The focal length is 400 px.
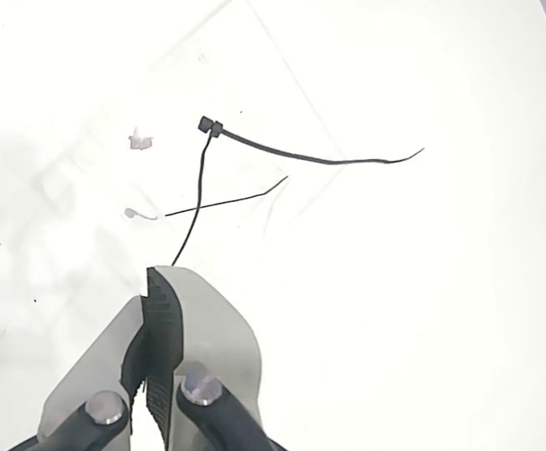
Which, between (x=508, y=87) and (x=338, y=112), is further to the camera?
(x=508, y=87)

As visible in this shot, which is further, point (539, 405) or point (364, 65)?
point (539, 405)

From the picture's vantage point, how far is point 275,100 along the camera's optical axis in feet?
0.87

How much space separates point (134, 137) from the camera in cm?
20.9

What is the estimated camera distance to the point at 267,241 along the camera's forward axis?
10.16 inches

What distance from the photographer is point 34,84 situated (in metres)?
0.18

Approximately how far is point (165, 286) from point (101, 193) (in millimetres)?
116

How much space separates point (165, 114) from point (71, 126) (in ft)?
0.17

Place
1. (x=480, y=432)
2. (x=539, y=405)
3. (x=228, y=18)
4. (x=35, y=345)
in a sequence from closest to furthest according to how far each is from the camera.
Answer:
(x=35, y=345) → (x=228, y=18) → (x=480, y=432) → (x=539, y=405)

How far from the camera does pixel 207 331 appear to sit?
0.09m

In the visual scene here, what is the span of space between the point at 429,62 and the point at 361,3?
7.5 cm

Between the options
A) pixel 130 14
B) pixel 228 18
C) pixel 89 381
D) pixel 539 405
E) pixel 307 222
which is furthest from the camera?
pixel 539 405

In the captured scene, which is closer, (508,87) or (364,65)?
(364,65)

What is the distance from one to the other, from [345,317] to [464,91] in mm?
214

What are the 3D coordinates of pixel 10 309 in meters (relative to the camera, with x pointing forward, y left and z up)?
(0.168, 0.124, -0.040)

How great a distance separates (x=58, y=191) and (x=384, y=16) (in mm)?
262

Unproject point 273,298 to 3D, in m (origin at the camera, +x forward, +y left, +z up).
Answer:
(0.259, 0.000, -0.048)

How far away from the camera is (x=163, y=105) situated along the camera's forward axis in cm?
22.0

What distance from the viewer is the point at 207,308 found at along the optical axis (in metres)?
0.10

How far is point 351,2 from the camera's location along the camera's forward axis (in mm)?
304

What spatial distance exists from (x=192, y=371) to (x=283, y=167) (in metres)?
0.20

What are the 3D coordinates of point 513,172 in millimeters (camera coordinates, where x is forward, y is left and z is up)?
(414, -208, 43)

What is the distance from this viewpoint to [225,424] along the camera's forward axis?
74mm
